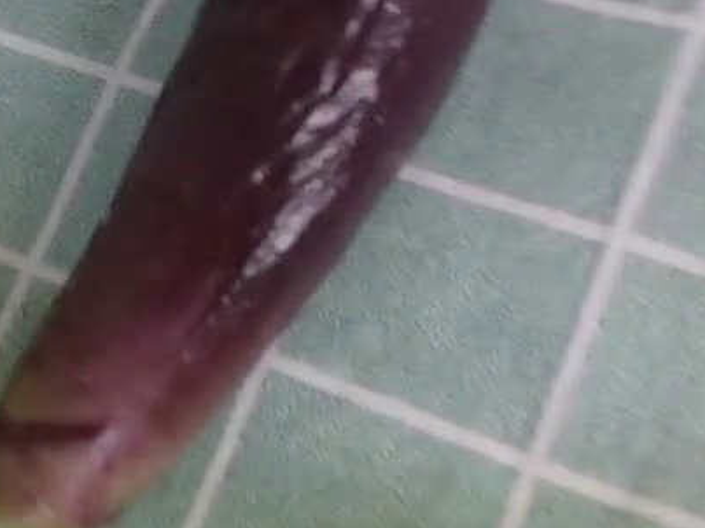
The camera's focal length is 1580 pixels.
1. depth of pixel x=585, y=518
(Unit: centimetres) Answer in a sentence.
The range from the camera to pixel x=585, y=518 is 25.4 cm.
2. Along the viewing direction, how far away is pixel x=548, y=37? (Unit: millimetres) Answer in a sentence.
Pixel x=548, y=37 appears at a camera distance of 282 mm.
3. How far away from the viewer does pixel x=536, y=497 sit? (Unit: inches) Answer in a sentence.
Pixel x=536, y=497 lies at roughly 10.1 in from the camera.
